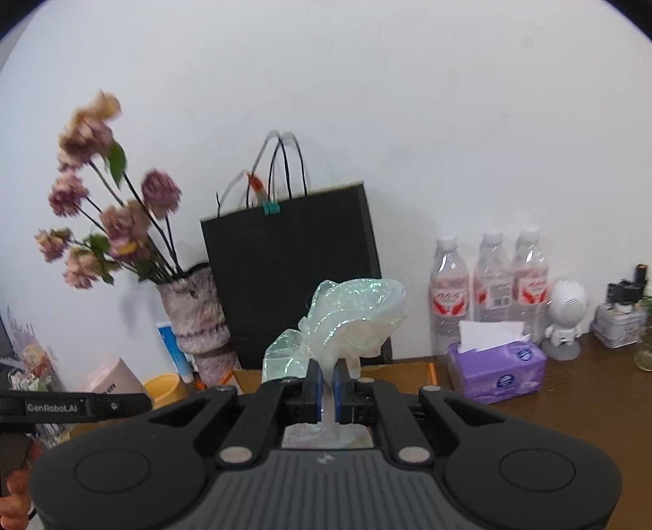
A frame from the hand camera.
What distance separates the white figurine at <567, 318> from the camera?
About 391mm.
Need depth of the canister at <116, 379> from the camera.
About 188mm.
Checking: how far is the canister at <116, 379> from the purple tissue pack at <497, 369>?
About 436mm.
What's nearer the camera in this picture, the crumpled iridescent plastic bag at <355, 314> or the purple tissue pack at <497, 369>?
The crumpled iridescent plastic bag.
